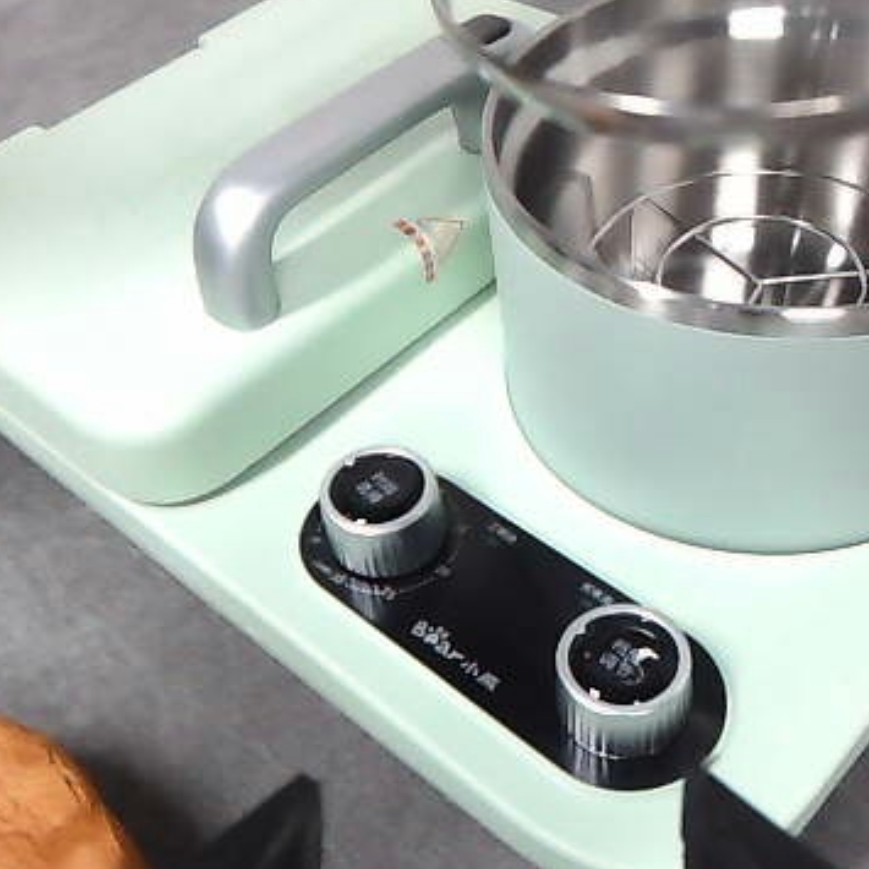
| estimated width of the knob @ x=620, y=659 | 32mm. |
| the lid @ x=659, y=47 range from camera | 326mm. |
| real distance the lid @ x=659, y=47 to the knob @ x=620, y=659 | 185mm. |
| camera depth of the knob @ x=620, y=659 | 267mm. |
